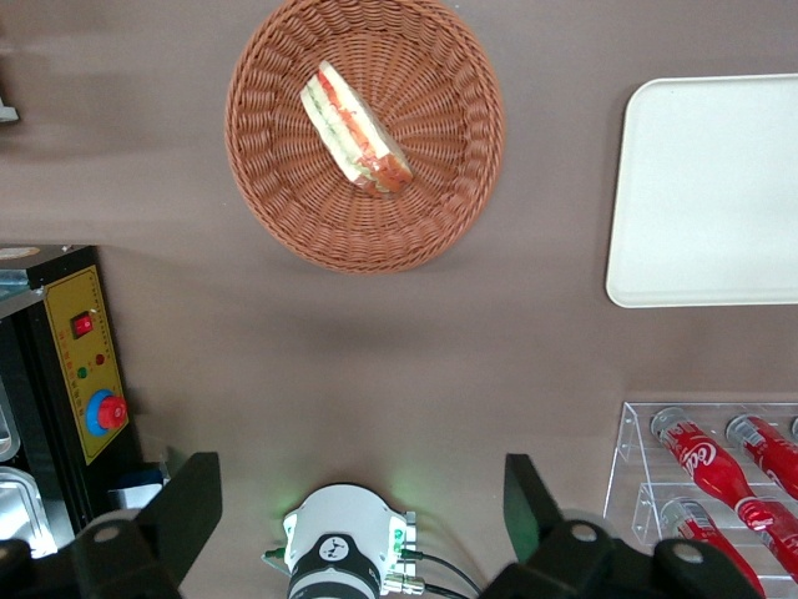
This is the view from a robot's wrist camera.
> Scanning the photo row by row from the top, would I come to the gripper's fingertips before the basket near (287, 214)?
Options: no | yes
no
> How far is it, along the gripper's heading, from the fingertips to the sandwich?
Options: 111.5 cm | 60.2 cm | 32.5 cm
32.5 cm
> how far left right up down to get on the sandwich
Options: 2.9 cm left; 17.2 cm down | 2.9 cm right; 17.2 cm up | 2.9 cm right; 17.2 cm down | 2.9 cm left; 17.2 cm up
2.9 cm left; 17.2 cm up
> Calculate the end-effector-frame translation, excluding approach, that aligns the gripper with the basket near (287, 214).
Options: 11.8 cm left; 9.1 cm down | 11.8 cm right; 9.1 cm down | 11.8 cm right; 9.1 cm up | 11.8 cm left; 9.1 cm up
11.8 cm left; 9.1 cm up
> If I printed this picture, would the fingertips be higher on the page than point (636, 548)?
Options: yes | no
yes
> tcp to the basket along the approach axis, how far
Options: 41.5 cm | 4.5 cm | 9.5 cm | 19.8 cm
41.5 cm
